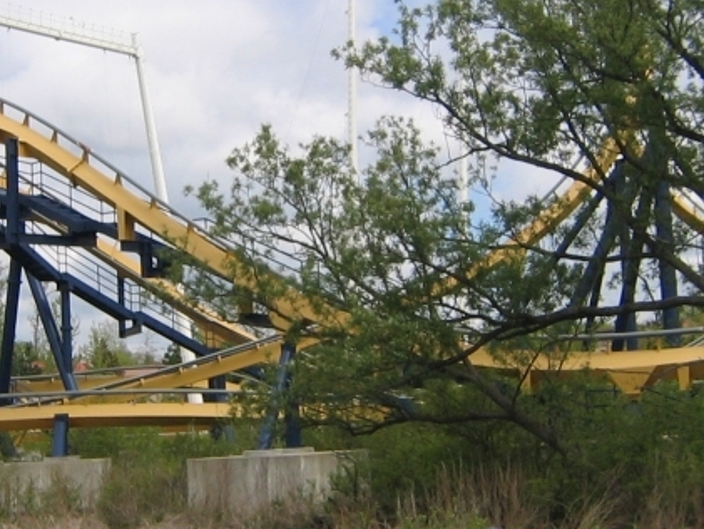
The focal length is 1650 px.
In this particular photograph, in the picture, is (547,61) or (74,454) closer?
(547,61)

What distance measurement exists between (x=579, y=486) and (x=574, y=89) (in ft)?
15.1

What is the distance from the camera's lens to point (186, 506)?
92.1 ft

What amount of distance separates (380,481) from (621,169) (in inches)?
196

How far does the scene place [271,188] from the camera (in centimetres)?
2080

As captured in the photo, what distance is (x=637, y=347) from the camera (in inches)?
1220

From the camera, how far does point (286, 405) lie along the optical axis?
804 inches

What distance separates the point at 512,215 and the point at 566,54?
2114 mm

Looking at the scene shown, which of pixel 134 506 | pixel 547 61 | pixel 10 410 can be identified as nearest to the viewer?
pixel 547 61

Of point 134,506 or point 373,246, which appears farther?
point 134,506

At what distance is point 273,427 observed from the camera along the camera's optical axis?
2519cm

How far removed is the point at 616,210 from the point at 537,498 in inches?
142

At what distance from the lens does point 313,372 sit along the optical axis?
1980 centimetres

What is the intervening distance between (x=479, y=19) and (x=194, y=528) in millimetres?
10447

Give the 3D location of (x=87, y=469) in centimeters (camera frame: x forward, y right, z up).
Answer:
(3076, -494, -383)

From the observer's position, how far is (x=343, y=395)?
65.3 ft

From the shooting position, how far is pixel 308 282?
20.6 meters

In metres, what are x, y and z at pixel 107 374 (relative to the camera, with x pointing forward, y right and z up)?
(39.87, -5.92, -2.66)

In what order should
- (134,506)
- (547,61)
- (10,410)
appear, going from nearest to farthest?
(547,61) < (134,506) < (10,410)

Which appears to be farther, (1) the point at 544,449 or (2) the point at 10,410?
(2) the point at 10,410

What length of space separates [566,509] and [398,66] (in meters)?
5.45

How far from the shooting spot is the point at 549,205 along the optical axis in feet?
66.5

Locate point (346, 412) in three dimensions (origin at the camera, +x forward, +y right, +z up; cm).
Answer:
(2072, -7, -185)
